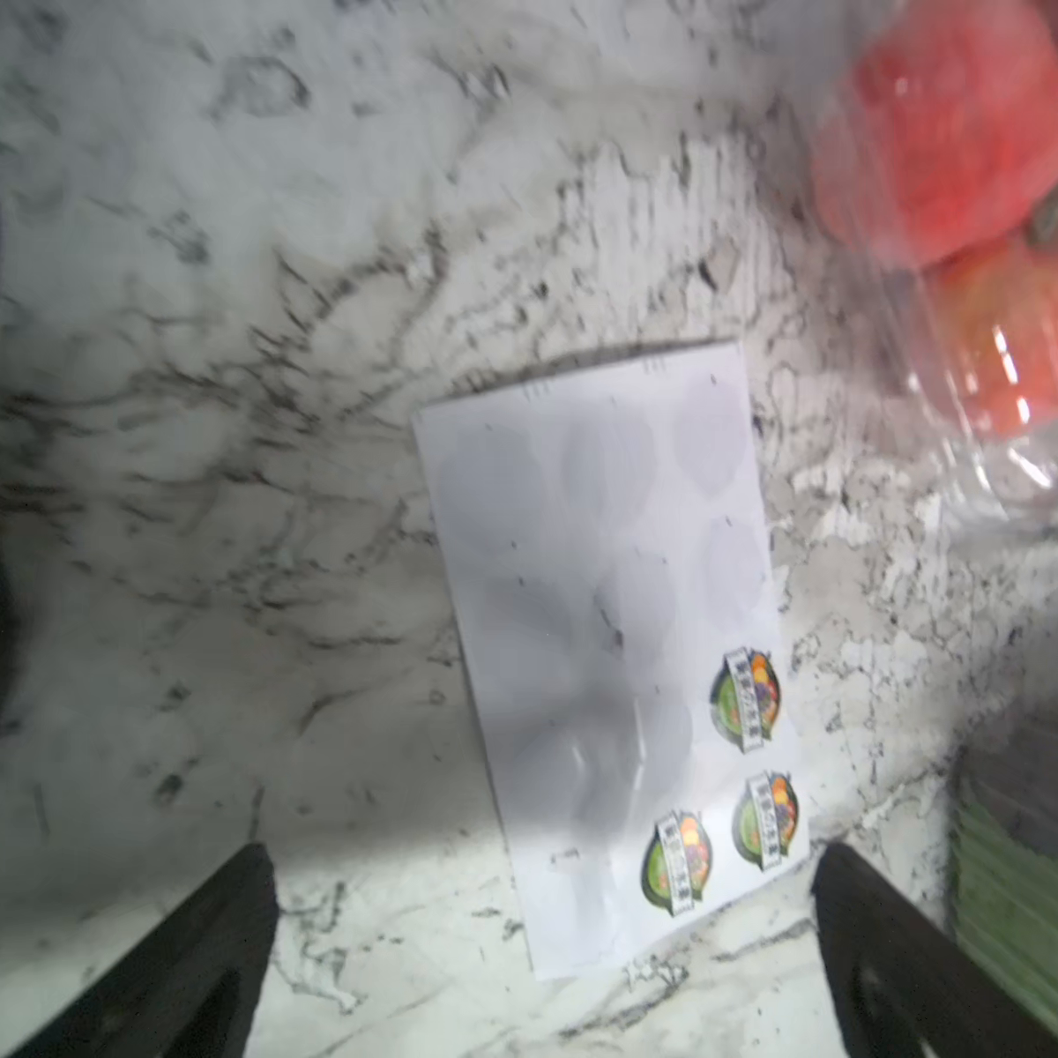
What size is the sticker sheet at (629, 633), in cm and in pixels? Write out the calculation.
Real size: about 12.0 cm
Opposite edges: (574, 373), (692, 922)
Size in pixels = sqrt((692 - 574)^2 + (922 - 373)^2) = 562 px
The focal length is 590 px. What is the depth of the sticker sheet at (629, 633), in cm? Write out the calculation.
Depth = focal length * real size / size in pixels = 590 * 12.0 / 562 = 12.6 cm
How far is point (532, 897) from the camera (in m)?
0.13
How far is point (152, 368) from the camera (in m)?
0.10
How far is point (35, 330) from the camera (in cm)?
9.5
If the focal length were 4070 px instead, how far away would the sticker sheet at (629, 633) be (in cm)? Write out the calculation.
Depth = focal length * real size / size in pixels = 4070 * 12.0 / 562 = 86.9 cm
